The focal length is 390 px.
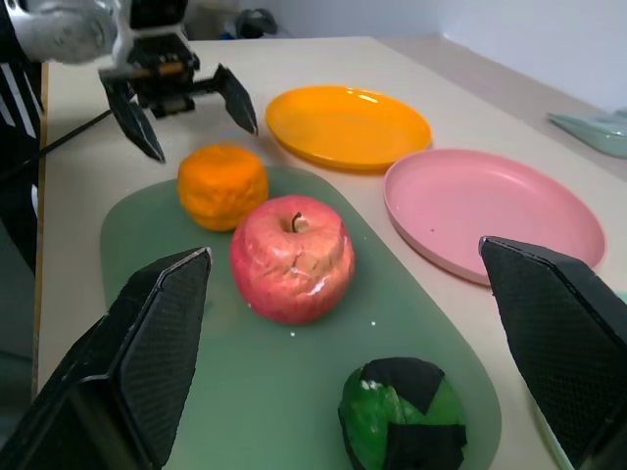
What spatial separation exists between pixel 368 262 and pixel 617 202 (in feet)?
1.03

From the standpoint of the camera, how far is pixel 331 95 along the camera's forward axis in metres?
0.52

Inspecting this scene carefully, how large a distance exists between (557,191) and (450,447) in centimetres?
31.3

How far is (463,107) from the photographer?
57.7 cm

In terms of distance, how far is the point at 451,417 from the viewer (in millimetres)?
173

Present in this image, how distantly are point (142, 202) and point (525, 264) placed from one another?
0.31 m

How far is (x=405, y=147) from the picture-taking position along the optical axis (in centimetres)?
45.1

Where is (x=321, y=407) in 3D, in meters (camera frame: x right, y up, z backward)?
(0.008, -0.098, -0.215)

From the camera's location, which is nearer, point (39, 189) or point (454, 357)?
point (454, 357)

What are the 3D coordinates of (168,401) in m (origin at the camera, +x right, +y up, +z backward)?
(-0.026, -0.031, -0.070)

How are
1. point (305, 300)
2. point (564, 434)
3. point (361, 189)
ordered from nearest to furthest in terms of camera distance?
point (564, 434) < point (305, 300) < point (361, 189)

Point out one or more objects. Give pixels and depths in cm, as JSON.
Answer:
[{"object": "green fruit", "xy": [403, 415], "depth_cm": 16.9}]

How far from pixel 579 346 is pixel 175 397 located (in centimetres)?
7.4

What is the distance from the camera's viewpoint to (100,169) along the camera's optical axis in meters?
0.36

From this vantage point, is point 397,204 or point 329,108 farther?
point 329,108

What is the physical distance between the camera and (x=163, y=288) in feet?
0.23

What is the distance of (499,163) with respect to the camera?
414 mm

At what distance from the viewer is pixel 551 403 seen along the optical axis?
7.3 cm
